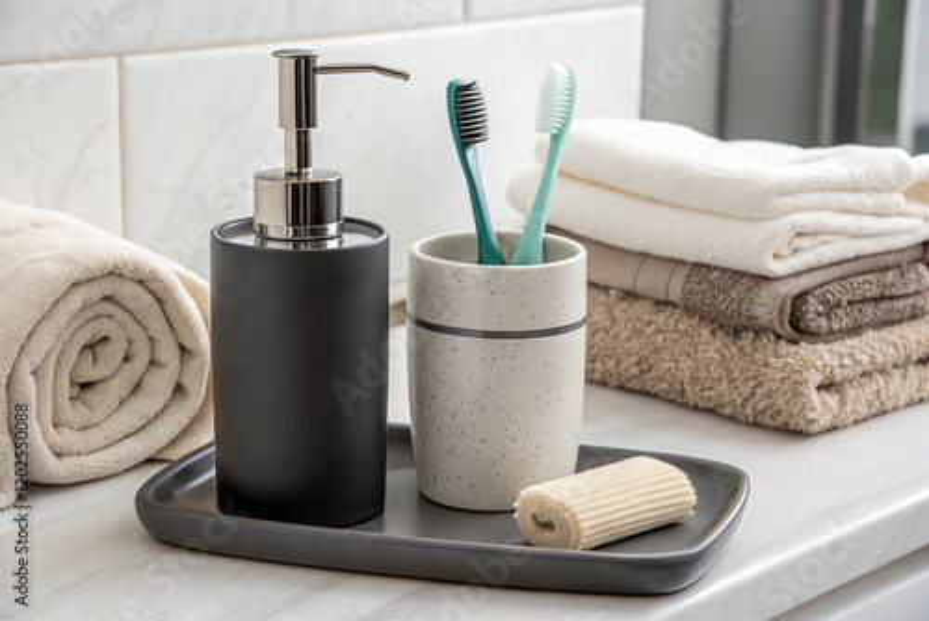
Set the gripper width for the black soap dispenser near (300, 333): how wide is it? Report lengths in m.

Around 0.066 m, I'd say.

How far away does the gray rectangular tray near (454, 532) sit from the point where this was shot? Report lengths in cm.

78.3 cm or so.

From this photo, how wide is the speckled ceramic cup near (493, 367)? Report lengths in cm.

Roughly 7.0 cm.

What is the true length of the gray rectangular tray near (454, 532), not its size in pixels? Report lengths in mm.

Around 226 mm long.

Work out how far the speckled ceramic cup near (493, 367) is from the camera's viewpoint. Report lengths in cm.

The camera is 78.1 cm from the speckled ceramic cup near (493, 367).

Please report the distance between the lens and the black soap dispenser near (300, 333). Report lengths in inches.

29.7 in or so.

